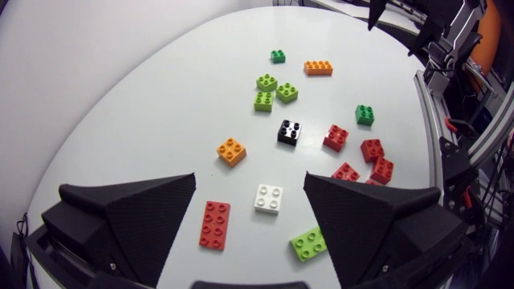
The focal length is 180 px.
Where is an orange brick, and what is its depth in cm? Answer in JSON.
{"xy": [230, 151], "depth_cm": 25.9}
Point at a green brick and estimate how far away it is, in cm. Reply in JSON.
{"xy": [307, 244], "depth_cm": 16.9}
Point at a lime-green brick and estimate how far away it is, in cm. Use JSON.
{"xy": [267, 81], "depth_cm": 35.3}
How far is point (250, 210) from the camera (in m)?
0.223
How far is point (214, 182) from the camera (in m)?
0.254
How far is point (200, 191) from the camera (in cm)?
24.7
